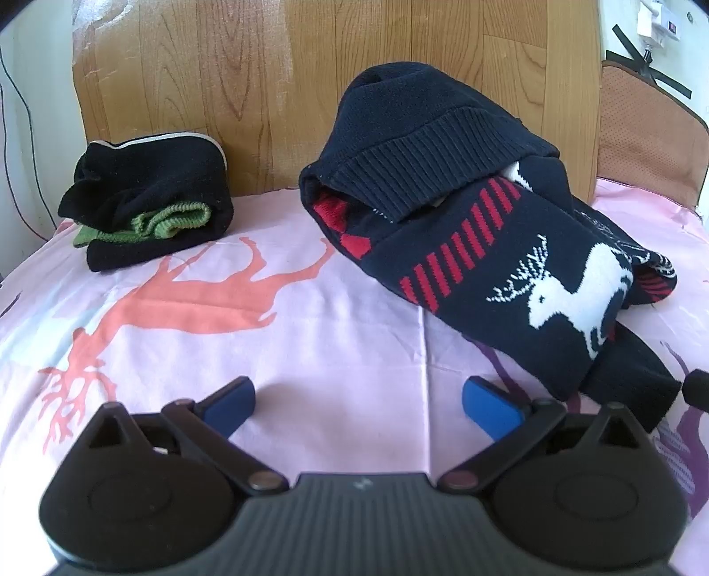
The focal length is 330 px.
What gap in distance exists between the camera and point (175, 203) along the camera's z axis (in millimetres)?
269

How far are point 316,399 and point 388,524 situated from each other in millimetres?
110

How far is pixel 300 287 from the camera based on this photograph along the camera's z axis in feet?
0.75

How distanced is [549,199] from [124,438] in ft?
0.71

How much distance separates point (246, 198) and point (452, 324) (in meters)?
0.35

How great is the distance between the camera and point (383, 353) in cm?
17.8

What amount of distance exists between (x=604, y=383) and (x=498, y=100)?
37.6 cm

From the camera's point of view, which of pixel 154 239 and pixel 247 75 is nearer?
pixel 154 239

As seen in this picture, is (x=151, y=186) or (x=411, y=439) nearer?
(x=411, y=439)

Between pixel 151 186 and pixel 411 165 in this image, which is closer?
pixel 411 165

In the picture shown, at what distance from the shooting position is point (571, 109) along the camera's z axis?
1.083ft

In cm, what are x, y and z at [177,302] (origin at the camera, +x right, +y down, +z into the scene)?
(-13.4, -0.3, 21.5)

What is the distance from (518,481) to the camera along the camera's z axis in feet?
0.18

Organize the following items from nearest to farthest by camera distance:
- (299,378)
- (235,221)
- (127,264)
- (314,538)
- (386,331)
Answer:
(314,538) < (299,378) < (386,331) < (127,264) < (235,221)

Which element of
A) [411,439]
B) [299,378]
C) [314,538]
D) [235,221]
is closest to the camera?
[314,538]

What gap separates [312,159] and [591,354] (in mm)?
397

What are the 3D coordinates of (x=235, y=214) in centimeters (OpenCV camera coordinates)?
(-14.6, -10.7, 35.3)

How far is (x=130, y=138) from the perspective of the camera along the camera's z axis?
363 mm

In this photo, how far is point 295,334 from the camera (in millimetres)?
191

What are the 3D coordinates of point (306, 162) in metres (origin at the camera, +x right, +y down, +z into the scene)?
(-0.074, -0.194, 0.413)

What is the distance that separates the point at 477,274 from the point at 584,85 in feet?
1.37

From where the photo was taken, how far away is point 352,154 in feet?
0.56

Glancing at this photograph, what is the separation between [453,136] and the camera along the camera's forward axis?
0.534 feet
